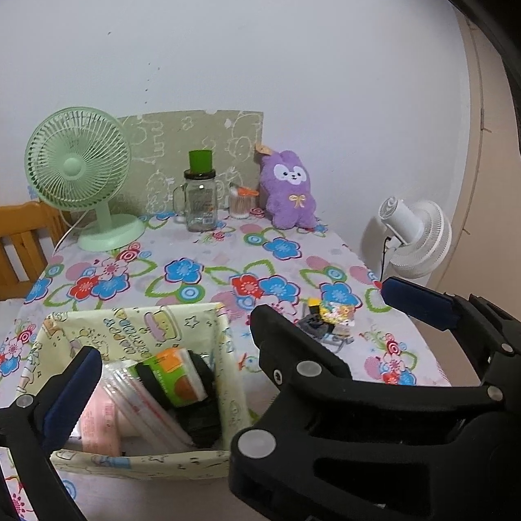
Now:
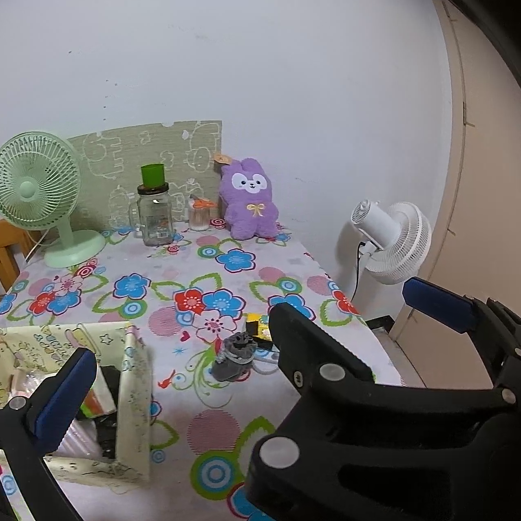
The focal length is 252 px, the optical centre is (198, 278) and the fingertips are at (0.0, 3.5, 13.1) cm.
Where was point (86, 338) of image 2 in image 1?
[169, 321]
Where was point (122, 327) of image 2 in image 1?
[212, 308]
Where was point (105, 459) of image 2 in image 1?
[204, 450]
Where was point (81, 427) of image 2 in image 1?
[171, 416]
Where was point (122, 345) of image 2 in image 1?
[207, 328]
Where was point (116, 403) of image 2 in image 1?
[210, 388]
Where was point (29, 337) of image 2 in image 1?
[96, 323]
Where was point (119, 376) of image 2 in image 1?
[216, 359]
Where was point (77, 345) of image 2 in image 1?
[156, 329]
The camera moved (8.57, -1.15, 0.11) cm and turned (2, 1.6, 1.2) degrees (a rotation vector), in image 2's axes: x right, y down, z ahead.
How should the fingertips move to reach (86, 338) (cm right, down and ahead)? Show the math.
In image 1: (169, 321)
Lens distortion: too large to triangulate
Depth by eye ≈ 24.8 cm
Right of the camera ≈ -12.2 cm
Down from the camera ≈ 6.5 cm
From the fingertips = (right, down, depth) - fingertips = (-12.2, 6.5, 24.8) - (0.0, 3.5, 13.1) = (-12.2, 3.0, 11.7) cm
Would closing now pinch that exact spot? no
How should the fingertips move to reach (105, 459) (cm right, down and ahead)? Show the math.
In image 1: (204, 450)
Lens distortion: too large to triangulate
Depth by eye ≈ 18.7 cm
Right of the camera ≈ -9.2 cm
Down from the camera ≈ 17.7 cm
From the fingertips = (right, down, depth) - fingertips = (-9.2, 17.7, 18.7) - (0.0, 3.5, 13.1) = (-9.2, 14.2, 5.6) cm
Would closing now pinch that exact spot? no
